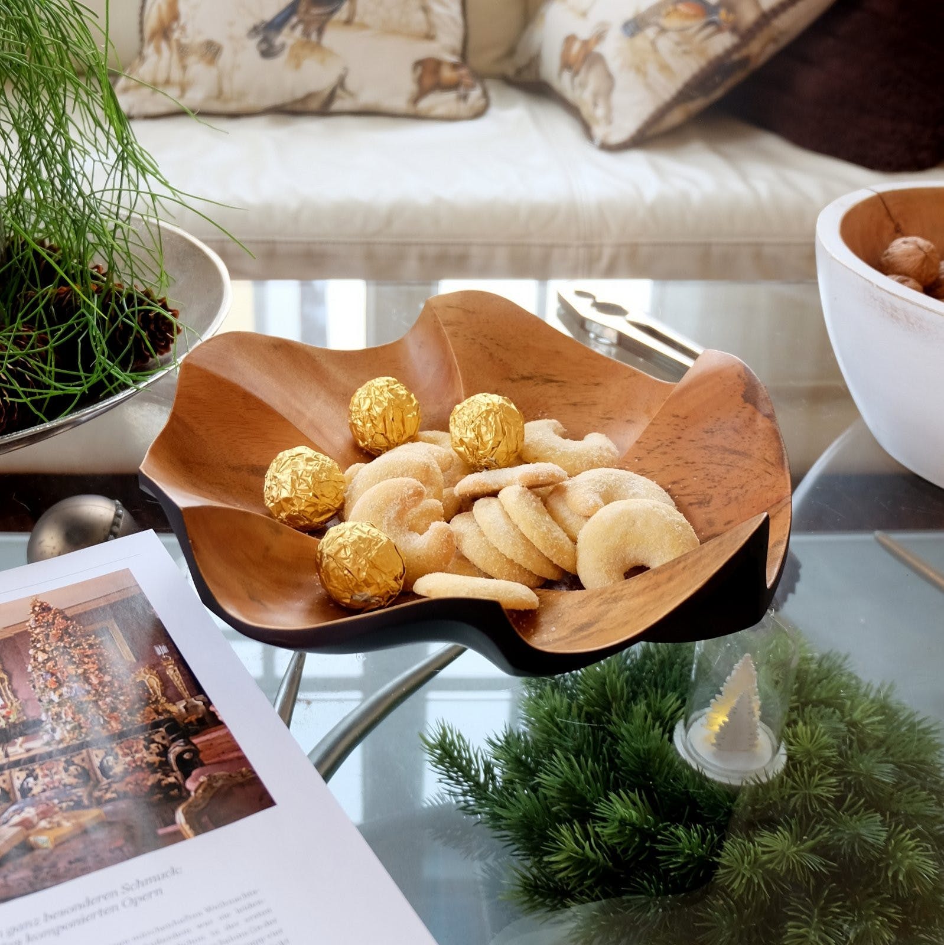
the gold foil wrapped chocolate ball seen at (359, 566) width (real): 3.6 centimeters
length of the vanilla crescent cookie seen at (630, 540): 4.6 centimeters
